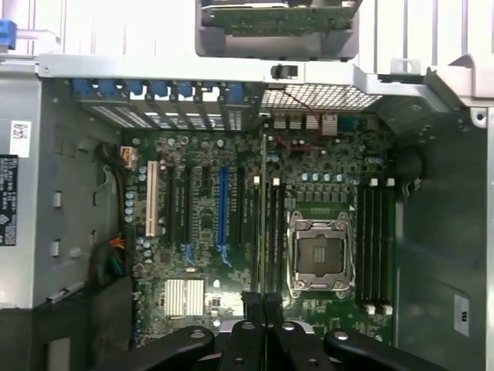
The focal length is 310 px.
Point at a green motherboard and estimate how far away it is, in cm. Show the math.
Pixel: (230, 191)
Opposite edges: (135, 231), (393, 228)
Size in the image = √((393 − 135)² + (231 − 228)²) = 258 px
Physical size ≈ 30.7 cm
Depth = focal length × physical size ÷ size in the image = 310 × 30.7 ÷ 258 = 36.9 cm
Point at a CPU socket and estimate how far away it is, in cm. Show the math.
Pixel: (319, 260)
Opposite edges: (321, 220), (321, 290)
Size in the image = 290 − 220 = 70 px
Physical size ≈ 8.2 cm
Depth = focal length × physical size ÷ size in the image = 310 × 8.2 ÷ 70 = 36.3 cm
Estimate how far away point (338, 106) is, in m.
0.319
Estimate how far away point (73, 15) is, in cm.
38.0
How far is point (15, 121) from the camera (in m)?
0.213
